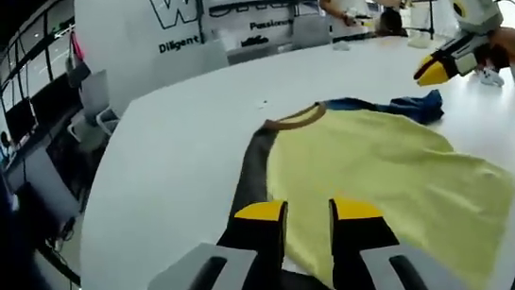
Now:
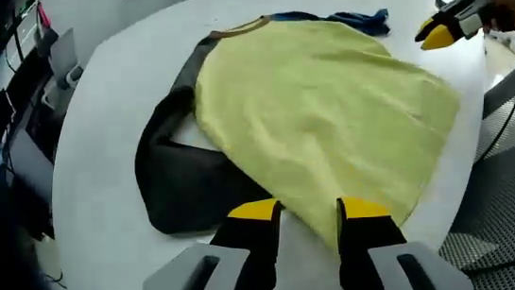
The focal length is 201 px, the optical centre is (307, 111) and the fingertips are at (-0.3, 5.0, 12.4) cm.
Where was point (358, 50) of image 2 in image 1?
[425, 149]
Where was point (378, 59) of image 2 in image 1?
[443, 156]
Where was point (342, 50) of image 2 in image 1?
[409, 150]
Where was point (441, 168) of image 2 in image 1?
[500, 256]
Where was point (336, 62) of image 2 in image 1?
[407, 166]
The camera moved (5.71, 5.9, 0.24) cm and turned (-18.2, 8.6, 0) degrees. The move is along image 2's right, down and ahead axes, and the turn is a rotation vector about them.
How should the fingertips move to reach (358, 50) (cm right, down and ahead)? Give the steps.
In image 1: (425, 149)
Lens distortion: too large to triangulate
Depth by eye ~ 29.0 cm
Right of the camera ~ 7.9 cm
Down from the camera ~ -9.2 cm
Offset = (right, down, depth) - fingertips = (7.9, -9.2, 29.0) - (-0.3, 5.0, 12.4) = (8.2, -14.2, 16.6) cm
Between the fingers? no
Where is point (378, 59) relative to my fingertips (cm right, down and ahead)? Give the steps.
In image 1: (443, 156)
Lens distortion: too large to triangulate
Depth by eye ~ 27.4 cm
Right of the camera ~ 10.4 cm
Down from the camera ~ -7.5 cm
Offset = (right, down, depth) - fingertips = (10.4, -7.5, 27.4) - (-0.3, 5.0, 12.4) = (10.7, -12.5, 15.0) cm
Between the fingers? no
